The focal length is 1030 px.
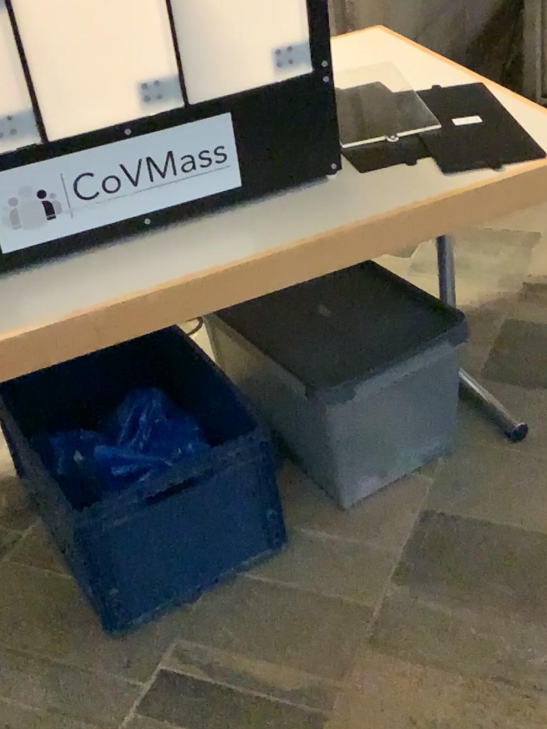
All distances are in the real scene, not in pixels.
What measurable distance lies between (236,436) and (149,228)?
528 millimetres

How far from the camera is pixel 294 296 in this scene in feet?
7.16

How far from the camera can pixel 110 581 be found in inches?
75.8

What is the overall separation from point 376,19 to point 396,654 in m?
2.23

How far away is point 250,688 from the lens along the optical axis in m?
1.83

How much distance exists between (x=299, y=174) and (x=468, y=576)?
83 cm

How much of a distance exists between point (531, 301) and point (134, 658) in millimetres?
1427

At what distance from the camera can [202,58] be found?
62.5 inches

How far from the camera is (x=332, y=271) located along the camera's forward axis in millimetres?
2178

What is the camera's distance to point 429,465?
2.24 meters

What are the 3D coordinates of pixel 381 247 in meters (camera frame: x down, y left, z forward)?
(-0.19, -0.18, 1.69)

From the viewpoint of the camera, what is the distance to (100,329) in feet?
5.10

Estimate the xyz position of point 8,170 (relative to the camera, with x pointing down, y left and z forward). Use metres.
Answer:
(-0.29, 0.39, 1.55)

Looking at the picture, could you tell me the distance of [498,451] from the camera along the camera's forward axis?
2.26 metres

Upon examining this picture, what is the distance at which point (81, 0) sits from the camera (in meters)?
1.47

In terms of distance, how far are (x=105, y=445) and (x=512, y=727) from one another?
1.01m

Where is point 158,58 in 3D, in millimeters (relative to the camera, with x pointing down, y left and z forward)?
(-464, 174, 1555)
